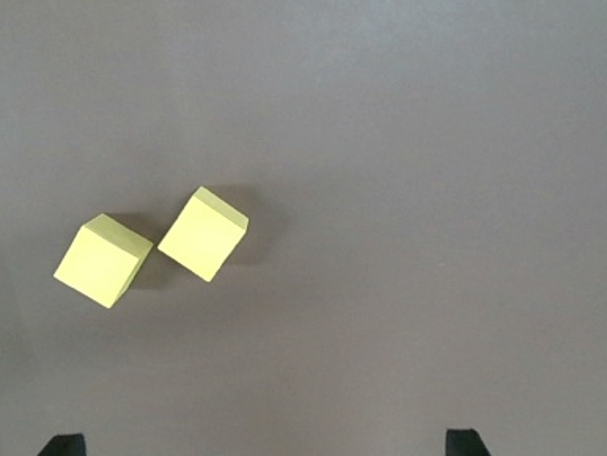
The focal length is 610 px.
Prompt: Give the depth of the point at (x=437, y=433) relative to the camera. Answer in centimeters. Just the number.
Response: 69.1

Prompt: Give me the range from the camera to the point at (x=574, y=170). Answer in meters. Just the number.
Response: 0.622

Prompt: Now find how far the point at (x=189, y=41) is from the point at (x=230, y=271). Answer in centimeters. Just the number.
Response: 23.7

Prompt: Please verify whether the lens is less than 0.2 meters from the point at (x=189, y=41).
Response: no

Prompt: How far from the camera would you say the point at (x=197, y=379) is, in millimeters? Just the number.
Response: 677

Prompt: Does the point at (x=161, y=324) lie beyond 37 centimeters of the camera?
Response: yes

